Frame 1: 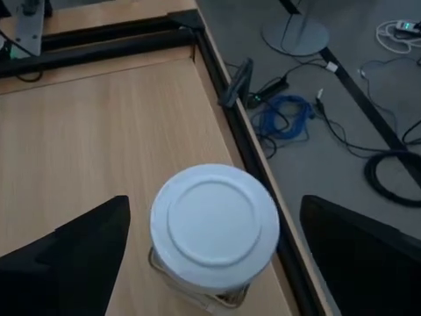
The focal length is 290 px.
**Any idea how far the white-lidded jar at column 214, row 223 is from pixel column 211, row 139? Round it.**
15 cm.

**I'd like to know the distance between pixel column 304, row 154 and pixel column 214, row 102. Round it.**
99 cm.

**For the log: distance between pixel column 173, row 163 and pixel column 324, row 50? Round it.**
178 cm.

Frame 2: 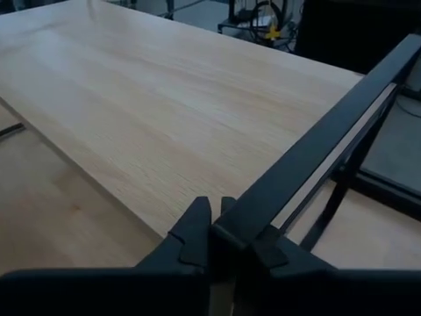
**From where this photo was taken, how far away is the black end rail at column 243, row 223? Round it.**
8 cm.

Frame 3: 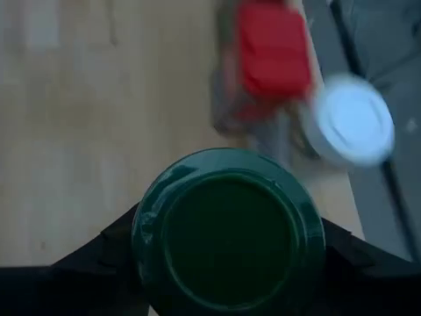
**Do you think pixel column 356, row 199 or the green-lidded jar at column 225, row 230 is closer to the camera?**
The green-lidded jar at column 225, row 230.

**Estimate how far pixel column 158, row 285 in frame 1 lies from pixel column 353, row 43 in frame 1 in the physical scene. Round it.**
198 cm.

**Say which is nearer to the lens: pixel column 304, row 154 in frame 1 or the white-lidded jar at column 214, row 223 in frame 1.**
The white-lidded jar at column 214, row 223 in frame 1.

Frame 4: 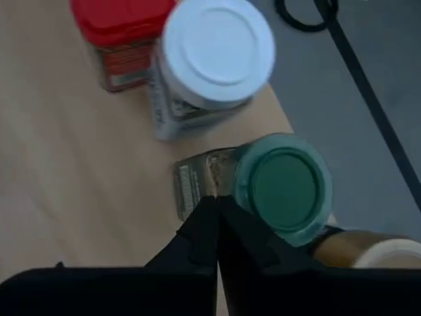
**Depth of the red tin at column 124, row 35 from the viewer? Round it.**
13 cm.

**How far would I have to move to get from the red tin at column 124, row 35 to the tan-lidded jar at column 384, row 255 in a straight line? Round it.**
15 cm.

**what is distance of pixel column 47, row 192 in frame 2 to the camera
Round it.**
32 cm.

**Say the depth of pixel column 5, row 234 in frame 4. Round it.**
30 cm.

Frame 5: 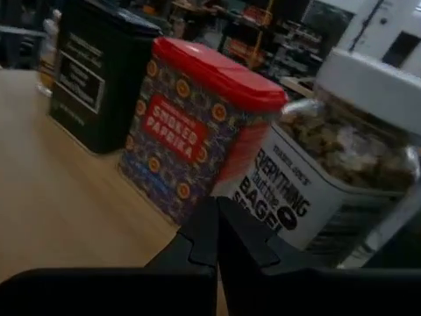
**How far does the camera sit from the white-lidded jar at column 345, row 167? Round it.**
10 cm.

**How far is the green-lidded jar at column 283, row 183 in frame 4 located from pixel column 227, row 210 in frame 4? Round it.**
3 cm.

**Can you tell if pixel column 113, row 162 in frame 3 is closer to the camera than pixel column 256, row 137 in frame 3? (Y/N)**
N.

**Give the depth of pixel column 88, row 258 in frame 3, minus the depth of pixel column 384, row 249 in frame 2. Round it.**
-22 cm.

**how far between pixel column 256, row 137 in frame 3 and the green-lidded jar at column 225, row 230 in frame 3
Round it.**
17 cm.

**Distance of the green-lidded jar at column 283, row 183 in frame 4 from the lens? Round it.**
11 cm.

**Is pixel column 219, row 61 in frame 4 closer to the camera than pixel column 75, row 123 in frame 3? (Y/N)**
Y.

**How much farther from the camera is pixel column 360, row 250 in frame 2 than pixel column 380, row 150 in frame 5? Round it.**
18 cm.

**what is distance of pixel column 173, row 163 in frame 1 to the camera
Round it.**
23 cm.

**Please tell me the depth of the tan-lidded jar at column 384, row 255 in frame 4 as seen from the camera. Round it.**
12 cm.

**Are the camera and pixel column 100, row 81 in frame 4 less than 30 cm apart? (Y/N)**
Y.

